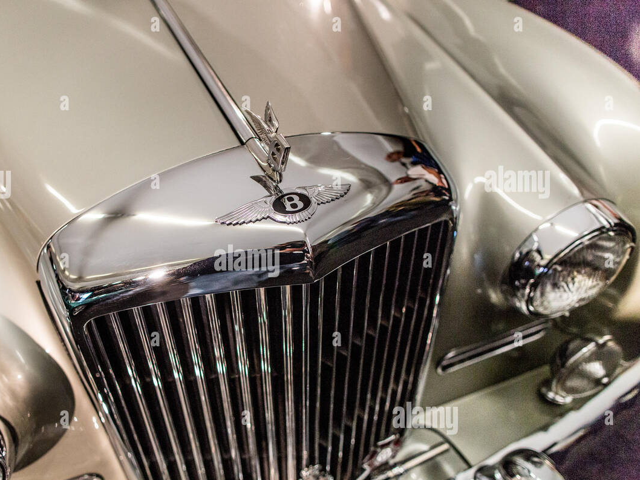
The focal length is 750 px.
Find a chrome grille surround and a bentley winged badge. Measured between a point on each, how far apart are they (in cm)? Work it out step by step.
Chrome grille surround: pixel (253, 322), depth ≈ 88.1 cm
Bentley winged badge: pixel (283, 203), depth ≈ 83.3 cm
Difference across the image ≈ 13.7 cm
Depth difference = 88.1 - 83.3 = 4.8 cm
Distance = √(difference across the image² + depth difference²) = √(13.7² + 4.8²) = 14.5 cm
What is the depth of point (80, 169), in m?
0.897
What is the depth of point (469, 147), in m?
1.037
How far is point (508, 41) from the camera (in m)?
1.113
